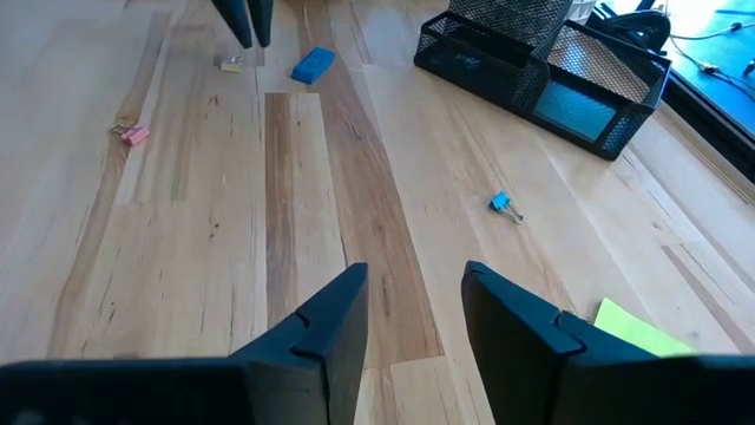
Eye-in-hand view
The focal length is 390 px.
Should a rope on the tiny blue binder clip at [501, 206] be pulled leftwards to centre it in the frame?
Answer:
yes
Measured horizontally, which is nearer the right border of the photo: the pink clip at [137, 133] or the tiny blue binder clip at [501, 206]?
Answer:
the tiny blue binder clip
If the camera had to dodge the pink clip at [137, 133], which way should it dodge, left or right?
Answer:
right
